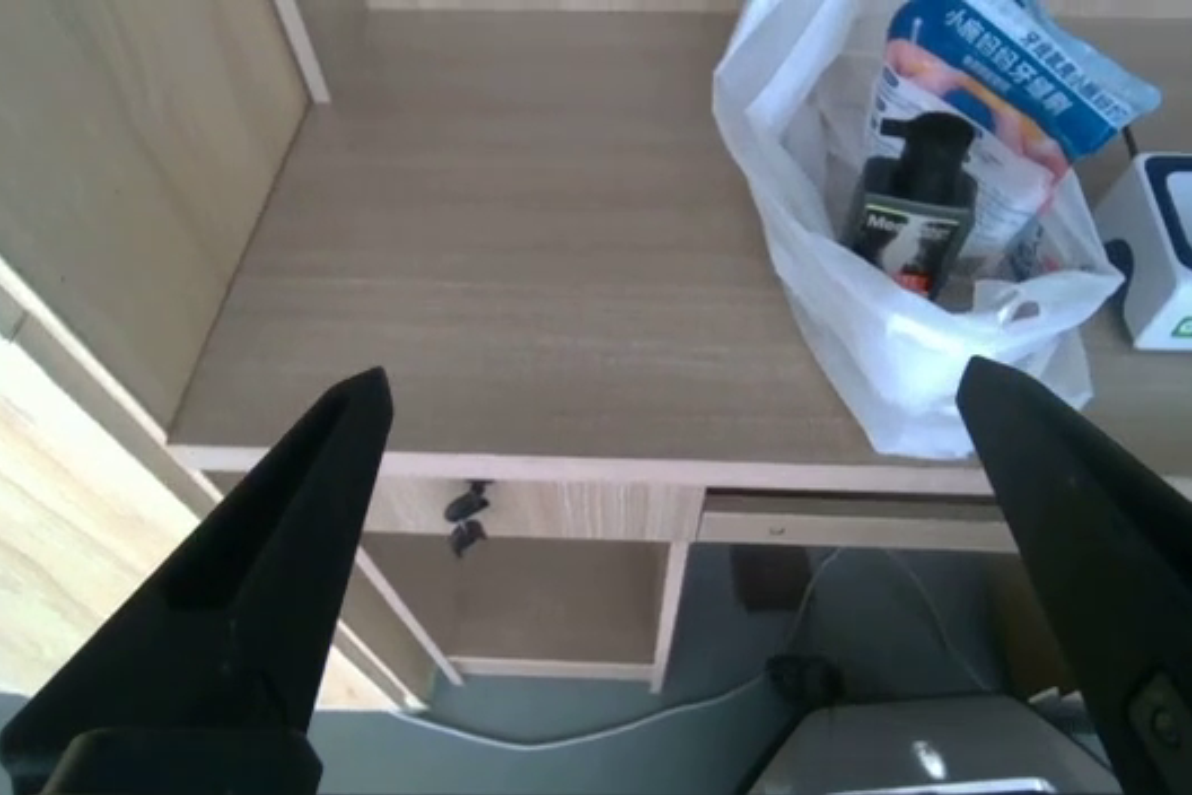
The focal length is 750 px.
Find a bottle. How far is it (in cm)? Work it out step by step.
Pixel: (910, 213)
Opposite edges: (863, 176), (972, 218)
Size in the image = sqrt((972 - 863)^2 + (218 - 176)^2) = 117 px
Physical size: about 6.0 cm
Distance from the camera = focal length * physical size / size in the image = 750 * 6.0 / 117 = 38.5 cm
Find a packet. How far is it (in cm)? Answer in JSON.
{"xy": [987, 64], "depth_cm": 40.6}
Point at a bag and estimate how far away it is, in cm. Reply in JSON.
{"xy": [890, 346], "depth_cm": 35.1}
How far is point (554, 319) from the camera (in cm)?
47.1
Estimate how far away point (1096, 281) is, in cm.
37.1
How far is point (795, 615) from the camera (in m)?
1.078
